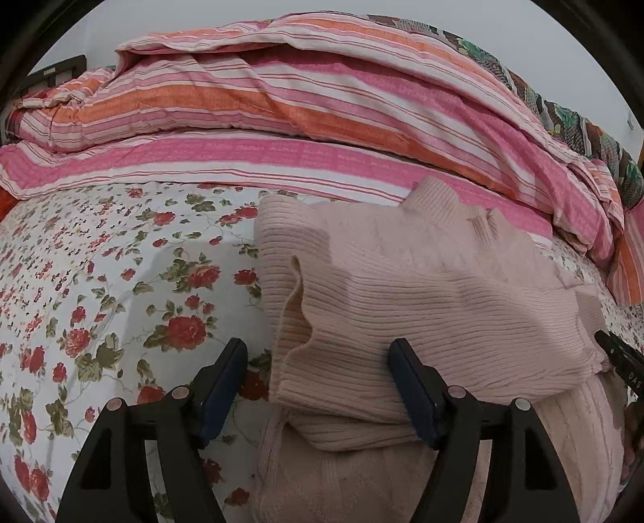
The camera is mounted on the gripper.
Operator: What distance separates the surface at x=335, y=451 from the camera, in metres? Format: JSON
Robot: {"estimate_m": 0.078}
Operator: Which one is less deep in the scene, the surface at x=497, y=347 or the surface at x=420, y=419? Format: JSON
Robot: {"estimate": "surface at x=420, y=419"}
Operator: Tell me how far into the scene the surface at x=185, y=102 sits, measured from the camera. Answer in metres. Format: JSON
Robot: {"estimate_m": 0.219}
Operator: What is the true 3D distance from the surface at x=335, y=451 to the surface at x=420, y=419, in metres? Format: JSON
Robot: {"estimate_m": 0.036}
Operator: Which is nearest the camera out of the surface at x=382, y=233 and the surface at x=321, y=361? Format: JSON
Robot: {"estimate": "surface at x=321, y=361"}
